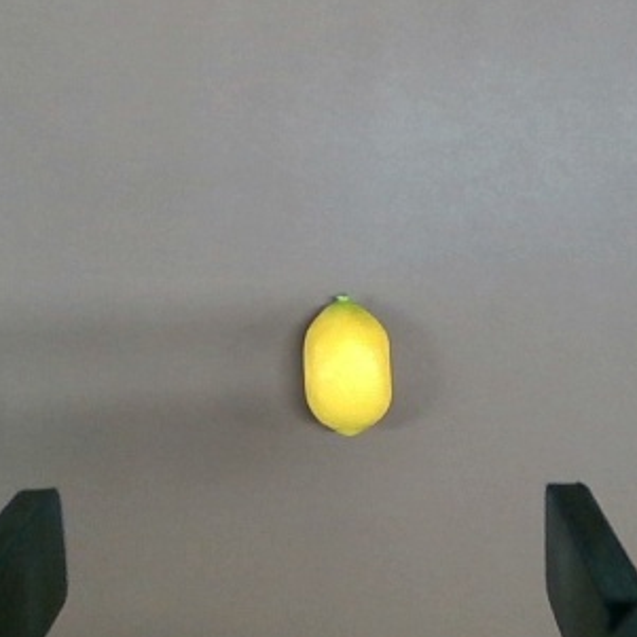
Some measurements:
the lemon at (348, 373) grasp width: 55 mm
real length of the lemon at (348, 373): 90 mm
